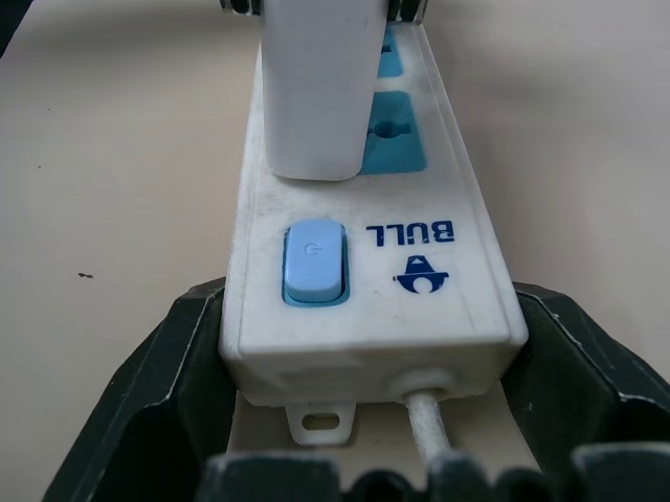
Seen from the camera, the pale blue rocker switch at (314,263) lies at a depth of 76 millimetres.
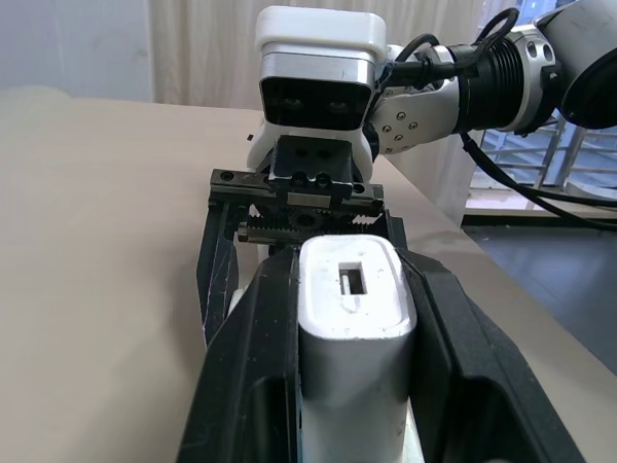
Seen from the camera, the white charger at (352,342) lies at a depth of 70 millimetres.
